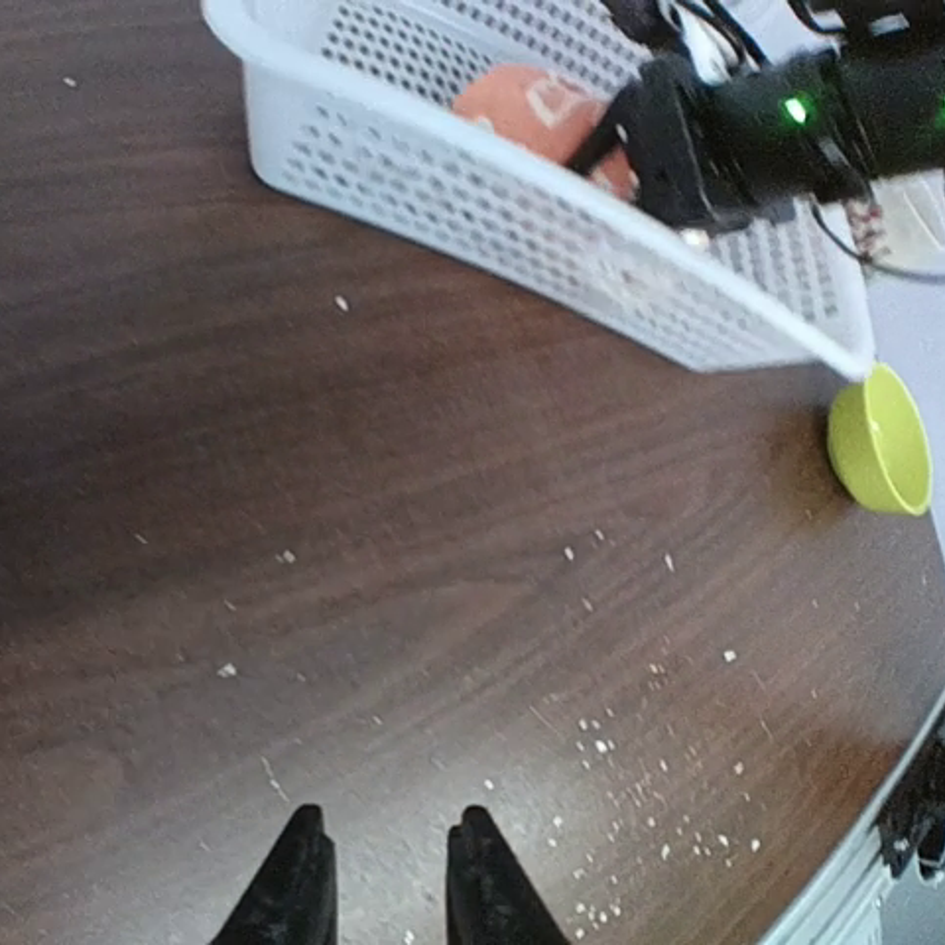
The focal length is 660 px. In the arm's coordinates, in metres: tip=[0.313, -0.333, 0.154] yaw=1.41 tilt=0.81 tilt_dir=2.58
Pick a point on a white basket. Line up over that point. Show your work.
White basket: pixel (353, 79)
Going straight down, the gripper lands at: (236, 753)
Gap right in the image ≈ 0.000 m
Gap up in the image ≈ 0.211 m
Image right, in the arm's axes = (cos(yaw), sin(yaw)) = (cos(1.41), sin(1.41)) = (0.160, 0.987)
Image up, in the arm's axes = (-sin(yaw), cos(yaw)) = (-0.987, 0.160)
Move = gap right × image right + gap up × image up = 0.000 × (0.160, 0.987) + 0.211 × (-0.987, 0.160) = (-0.208, 0.034) m
Target = tip + move = (0.313, -0.333) + (-0.208, 0.034) = (0.105, -0.299) m
Length of the move = √((-0.208)² + 0.034²) = 0.211 m
Already lined up (within 0.02 m)? 0.211 ≥ 0.02, so no
